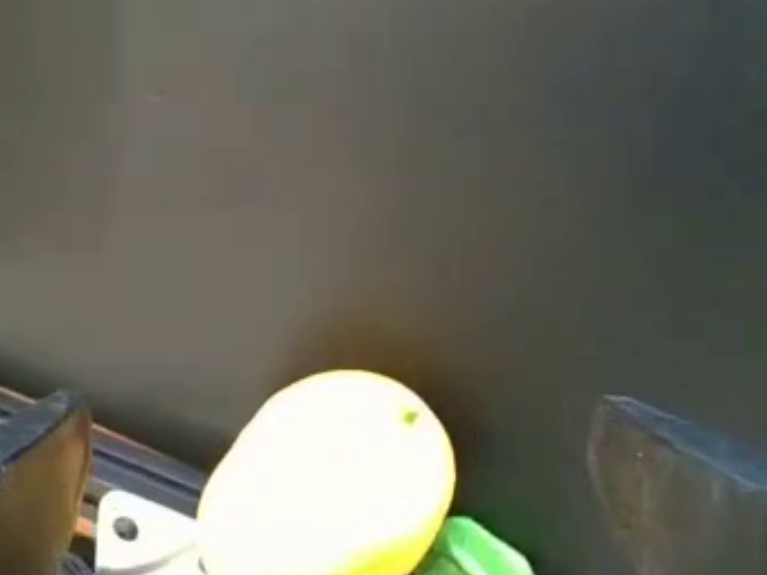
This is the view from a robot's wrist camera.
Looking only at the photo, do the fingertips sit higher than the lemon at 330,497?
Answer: yes
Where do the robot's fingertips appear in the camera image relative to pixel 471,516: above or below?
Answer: above
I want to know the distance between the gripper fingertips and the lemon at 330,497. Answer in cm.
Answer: 7.9 cm
